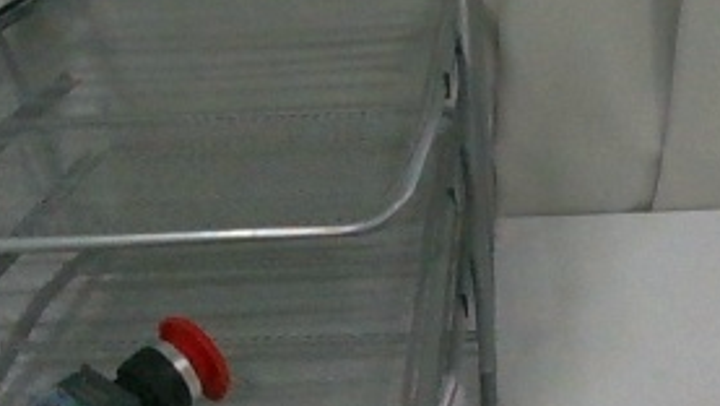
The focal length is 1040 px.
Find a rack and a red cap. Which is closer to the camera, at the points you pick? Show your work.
Rack: at (243, 149), depth: about 67.7 cm
Red cap: at (180, 331), depth: about 39.8 cm
Comparison: 39.8 < 67.7
Closer: red cap
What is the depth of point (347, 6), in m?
0.630
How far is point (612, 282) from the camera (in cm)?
67.5
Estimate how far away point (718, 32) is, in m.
0.663
